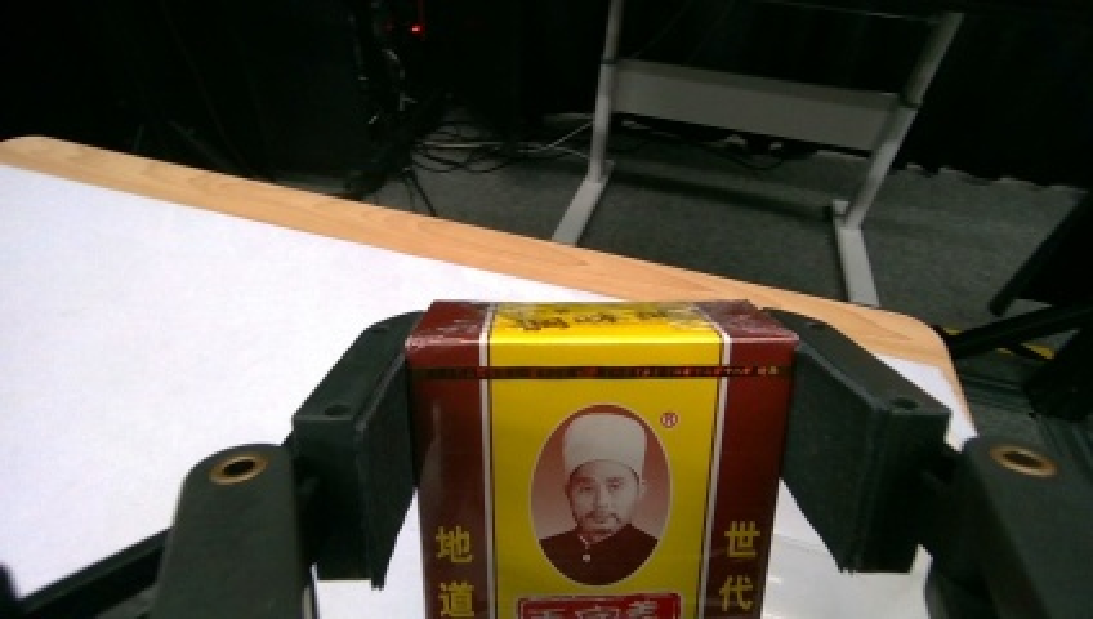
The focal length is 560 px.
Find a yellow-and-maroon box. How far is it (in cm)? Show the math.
Location: (601, 408)
Endpoints: (418, 460), (779, 460)
Apparent size = 779 - 418 = 361 px
True size ≈ 5.6 cm
Distance from the camera = focal length * true size / apparent size = 560 * 5.6 / 361 = 8.7 cm
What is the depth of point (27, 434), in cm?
26.9
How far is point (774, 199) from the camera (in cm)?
179.8
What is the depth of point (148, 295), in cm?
34.4
